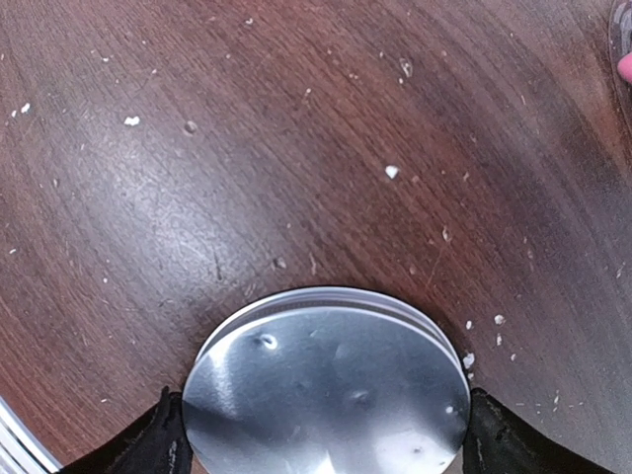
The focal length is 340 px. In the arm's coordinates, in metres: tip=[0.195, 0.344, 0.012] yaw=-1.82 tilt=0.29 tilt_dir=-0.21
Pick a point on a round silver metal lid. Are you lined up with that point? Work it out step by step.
Round silver metal lid: pixel (321, 380)
Spot straight below the gripper: (326, 414)
Offset right in the picture ≈ -0.001 m
Offset up in the picture ≈ 0.020 m
Picture right, in the arm's axes = (cos(yaw), sin(yaw)) = (cos(-1.82), sin(-1.82)) = (-0.247, -0.969)
Picture up, in the arm's axes = (-sin(yaw), cos(yaw)) = (0.969, -0.247)
Move = offset right * picture right + offset up * picture up = -0.001 * (-0.247, -0.969) + 0.020 * (0.969, -0.247) = (0.020, -0.004) m
New position = tip + move = (0.195, 0.344) + (0.020, -0.004) = (0.215, 0.340) m
Distance to move = sqrt(0.020^2 + (-0.004)^2) = 0.02040 m
Lined up (within 0.02 m)? 0.02040 >= 0.02, so no
